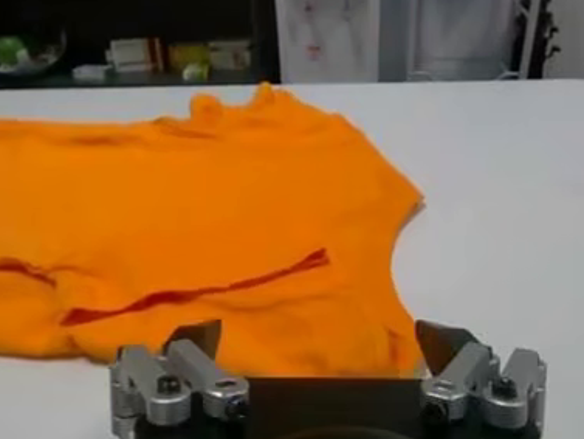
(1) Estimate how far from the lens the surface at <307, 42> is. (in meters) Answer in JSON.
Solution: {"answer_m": 1.52}
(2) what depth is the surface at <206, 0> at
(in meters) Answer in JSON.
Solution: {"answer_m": 1.83}
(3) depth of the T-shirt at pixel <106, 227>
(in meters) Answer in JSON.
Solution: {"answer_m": 0.37}
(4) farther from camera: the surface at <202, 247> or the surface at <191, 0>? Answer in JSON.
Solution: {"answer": "surface at <191, 0>"}
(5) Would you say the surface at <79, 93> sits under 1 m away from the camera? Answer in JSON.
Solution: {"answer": true}
